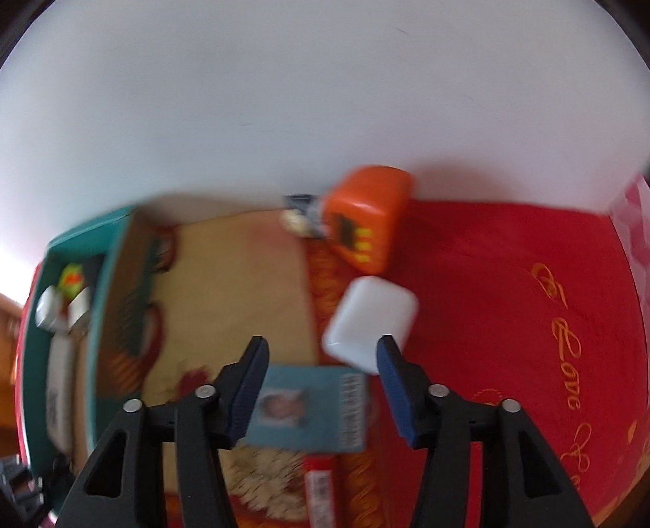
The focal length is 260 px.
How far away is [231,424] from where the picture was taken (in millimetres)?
60

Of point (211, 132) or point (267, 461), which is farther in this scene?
point (211, 132)

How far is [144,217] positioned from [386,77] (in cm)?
22.4

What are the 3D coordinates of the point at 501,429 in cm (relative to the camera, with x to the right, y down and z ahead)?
(4.9, 4.5, 4.7)

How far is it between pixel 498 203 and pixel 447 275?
0.303 feet

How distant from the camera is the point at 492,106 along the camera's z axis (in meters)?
0.128

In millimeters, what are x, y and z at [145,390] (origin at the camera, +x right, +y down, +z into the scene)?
(-129, 90, 135)

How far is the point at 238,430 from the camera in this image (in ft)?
0.206

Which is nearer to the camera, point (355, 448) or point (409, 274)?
point (355, 448)

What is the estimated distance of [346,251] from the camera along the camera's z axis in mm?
158

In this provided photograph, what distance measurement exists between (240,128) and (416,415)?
18.4 centimetres

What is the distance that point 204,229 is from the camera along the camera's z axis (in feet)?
0.637

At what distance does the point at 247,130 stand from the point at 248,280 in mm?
104

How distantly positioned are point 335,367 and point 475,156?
188mm

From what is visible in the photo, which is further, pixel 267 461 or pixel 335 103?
pixel 335 103

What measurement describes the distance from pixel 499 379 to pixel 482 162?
16.5 centimetres

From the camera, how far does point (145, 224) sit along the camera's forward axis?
0.626 feet

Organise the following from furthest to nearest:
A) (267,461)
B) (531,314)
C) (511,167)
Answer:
(511,167) > (531,314) > (267,461)

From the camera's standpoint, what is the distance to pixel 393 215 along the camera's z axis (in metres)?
0.122

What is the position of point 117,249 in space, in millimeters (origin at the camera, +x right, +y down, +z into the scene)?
(-163, -13, 153)

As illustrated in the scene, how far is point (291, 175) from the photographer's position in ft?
0.620

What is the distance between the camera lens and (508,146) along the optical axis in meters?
0.153

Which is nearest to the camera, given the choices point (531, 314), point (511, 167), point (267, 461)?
point (267, 461)
